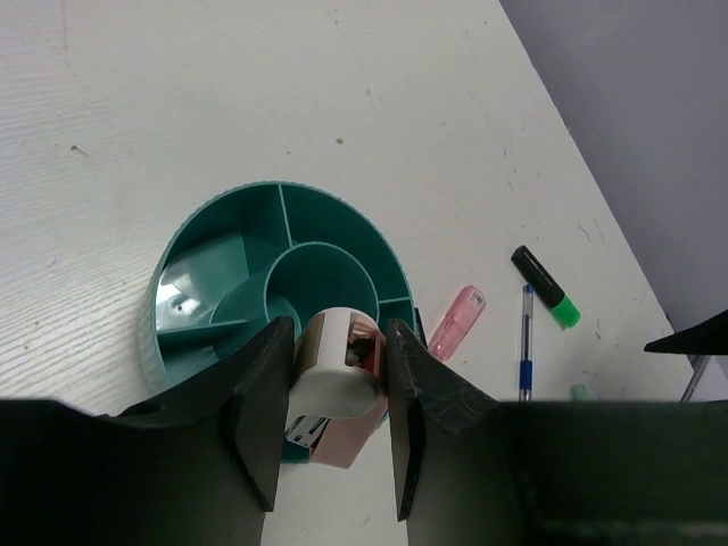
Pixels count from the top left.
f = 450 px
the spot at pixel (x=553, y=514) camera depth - 0.030 metres.
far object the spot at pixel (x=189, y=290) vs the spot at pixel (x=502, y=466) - The spot at pixel (x=189, y=290).
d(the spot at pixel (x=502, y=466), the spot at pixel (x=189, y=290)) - 0.268 metres.
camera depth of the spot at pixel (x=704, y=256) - 0.626 metres.
